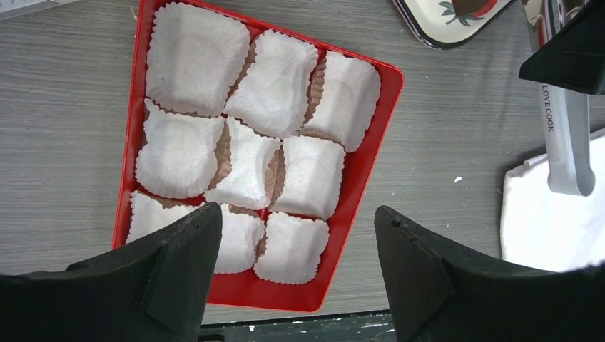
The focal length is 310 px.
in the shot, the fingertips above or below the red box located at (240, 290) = above
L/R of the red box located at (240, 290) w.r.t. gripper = left
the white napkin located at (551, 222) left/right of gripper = right
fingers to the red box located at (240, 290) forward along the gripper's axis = 2.8 centimeters
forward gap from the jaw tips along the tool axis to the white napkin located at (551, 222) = 12.0 centimeters
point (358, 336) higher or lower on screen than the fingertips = lower
